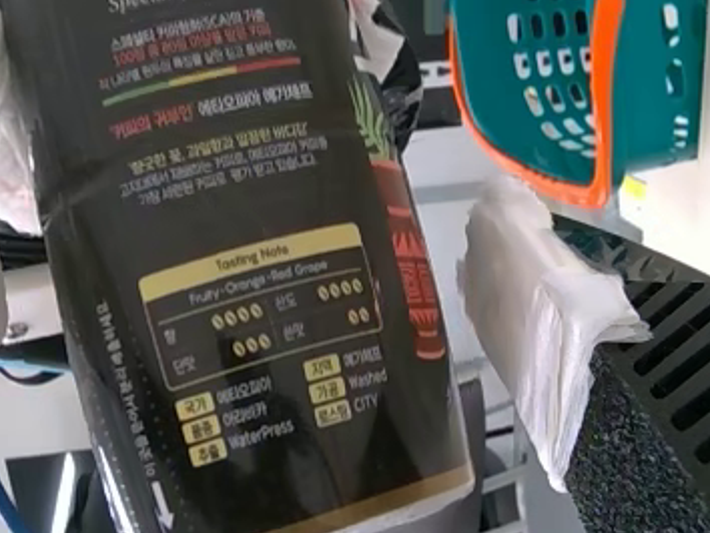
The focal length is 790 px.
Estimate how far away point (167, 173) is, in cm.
12.3
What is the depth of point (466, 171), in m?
2.59
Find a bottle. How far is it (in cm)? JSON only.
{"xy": [243, 277], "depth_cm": 11.9}
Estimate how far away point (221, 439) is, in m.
0.11
